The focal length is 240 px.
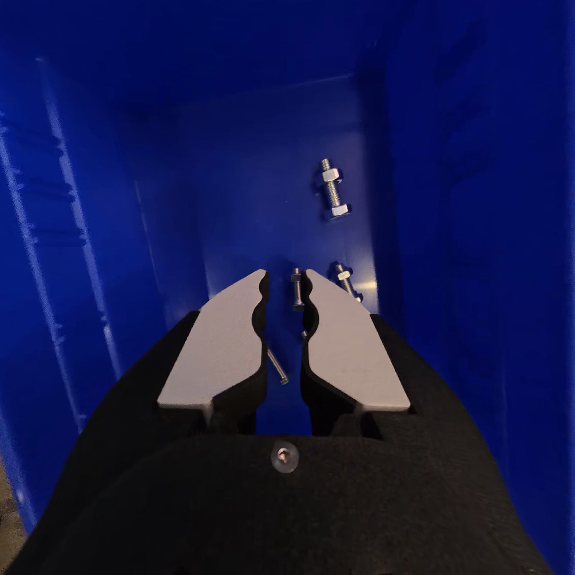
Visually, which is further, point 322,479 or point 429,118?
point 429,118

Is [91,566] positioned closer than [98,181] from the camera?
Yes

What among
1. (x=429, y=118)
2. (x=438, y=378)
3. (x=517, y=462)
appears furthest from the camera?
(x=429, y=118)

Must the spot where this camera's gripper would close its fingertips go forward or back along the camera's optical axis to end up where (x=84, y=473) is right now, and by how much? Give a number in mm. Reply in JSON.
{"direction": "back", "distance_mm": 95}

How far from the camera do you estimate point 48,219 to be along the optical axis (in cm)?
11.6

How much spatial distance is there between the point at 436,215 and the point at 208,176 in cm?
15.0

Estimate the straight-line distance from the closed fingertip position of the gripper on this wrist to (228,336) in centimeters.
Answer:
6.9

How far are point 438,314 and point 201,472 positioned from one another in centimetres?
14.4

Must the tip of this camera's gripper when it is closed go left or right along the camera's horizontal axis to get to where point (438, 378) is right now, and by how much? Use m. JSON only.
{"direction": "right", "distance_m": 0.045}

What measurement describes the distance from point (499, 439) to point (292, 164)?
193mm

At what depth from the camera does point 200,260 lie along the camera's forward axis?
18.1 centimetres

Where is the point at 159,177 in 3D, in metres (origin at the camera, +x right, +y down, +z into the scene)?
(-0.093, -0.080, 0.174)

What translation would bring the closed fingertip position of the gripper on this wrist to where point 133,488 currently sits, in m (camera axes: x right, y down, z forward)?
(-0.027, 0.045, -0.100)

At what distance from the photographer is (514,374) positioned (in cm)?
10.1

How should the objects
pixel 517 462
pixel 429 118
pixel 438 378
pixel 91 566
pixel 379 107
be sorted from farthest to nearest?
pixel 379 107, pixel 429 118, pixel 517 462, pixel 438 378, pixel 91 566

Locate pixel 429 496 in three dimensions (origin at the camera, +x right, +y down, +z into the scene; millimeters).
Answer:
(26, 39, 44)

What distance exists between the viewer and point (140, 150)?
0.172m

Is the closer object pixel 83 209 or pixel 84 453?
pixel 84 453

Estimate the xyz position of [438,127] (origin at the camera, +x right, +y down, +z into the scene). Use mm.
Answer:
(76, -81, 122)

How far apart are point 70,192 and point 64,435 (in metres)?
0.121

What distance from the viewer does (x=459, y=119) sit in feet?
0.359

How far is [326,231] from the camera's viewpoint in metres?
0.175

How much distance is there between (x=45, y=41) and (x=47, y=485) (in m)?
0.202

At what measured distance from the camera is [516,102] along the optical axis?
8.6cm

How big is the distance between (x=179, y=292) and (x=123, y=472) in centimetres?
14.8

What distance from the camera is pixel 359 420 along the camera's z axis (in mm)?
62

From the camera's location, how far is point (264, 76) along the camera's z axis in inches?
6.11
